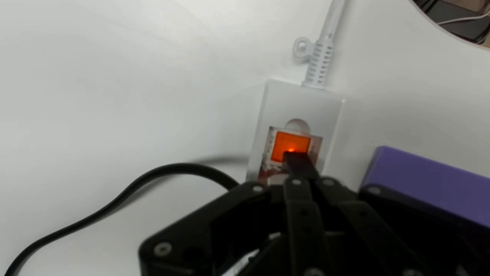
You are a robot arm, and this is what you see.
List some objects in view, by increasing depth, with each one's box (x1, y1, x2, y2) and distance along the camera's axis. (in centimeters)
white power strip: [247, 80, 345, 184], 16.9 cm
white cable: [293, 0, 346, 89], 17.4 cm
purple box: [362, 146, 490, 227], 20.8 cm

